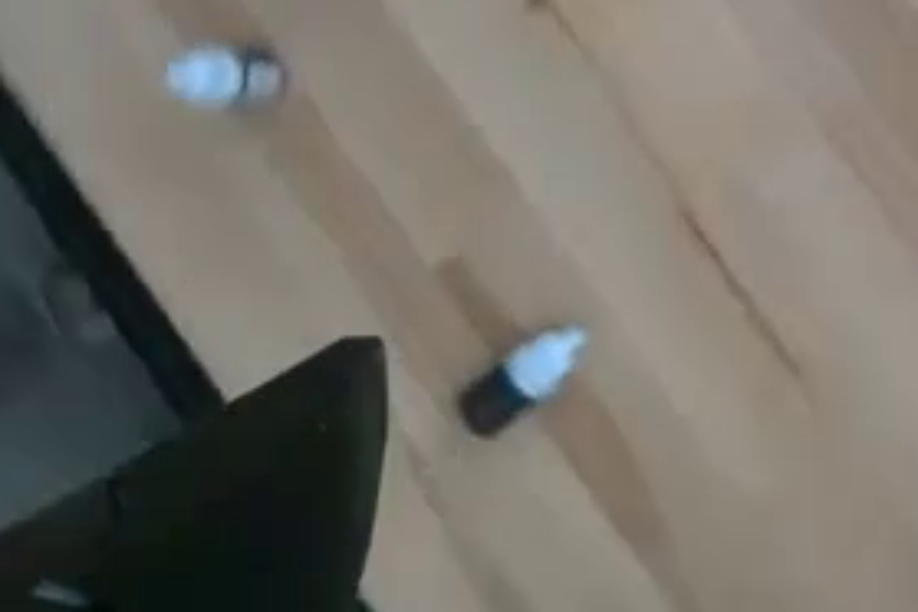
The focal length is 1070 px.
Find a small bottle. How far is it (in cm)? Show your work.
Pixel: (524, 383)
Edges: (468, 426), (583, 332)
Apparent size = √((583 − 468)² + (426 − 332)²) = 149 px
Physical size ≈ 4.9 cm
Distance = focal length × physical size / apparent size = 1070 × 4.9 / 149 = 35.2 cm
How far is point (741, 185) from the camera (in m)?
0.341
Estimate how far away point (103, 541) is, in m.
0.066
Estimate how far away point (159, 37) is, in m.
0.381
